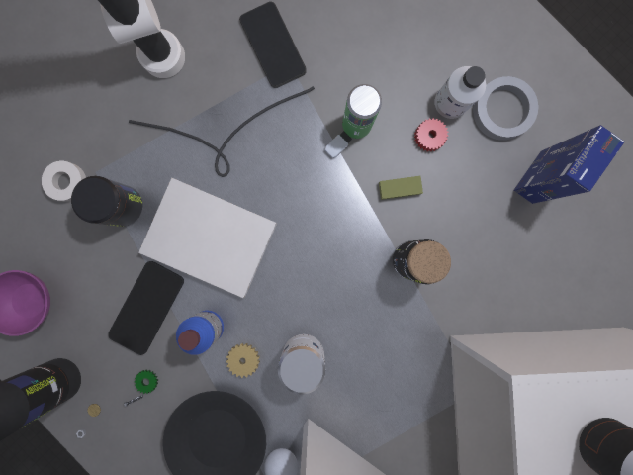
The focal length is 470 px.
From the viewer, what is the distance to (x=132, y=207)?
781 mm

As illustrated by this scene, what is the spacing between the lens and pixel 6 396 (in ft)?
2.113

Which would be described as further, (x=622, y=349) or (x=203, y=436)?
(x=203, y=436)

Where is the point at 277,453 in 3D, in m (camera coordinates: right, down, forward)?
(-0.066, 0.364, 0.784)

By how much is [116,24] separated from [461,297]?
2.304 feet

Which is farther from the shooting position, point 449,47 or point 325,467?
point 449,47

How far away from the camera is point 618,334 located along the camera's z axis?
76.6 cm

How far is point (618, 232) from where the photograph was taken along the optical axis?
833mm

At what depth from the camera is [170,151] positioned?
2.739ft

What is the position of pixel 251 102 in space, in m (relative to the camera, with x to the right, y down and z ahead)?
(-0.116, -0.243, 0.837)

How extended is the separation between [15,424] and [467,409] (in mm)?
702

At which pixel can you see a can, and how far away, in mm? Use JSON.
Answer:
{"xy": [302, 364], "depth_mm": 716}

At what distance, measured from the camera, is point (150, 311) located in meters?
0.819

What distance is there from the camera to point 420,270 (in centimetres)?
69.0

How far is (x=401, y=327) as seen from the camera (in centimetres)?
82.7

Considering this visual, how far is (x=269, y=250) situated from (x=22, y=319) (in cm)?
45.1

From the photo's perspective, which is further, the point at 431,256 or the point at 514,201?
the point at 514,201

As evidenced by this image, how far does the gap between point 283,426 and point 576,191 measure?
24.04 inches
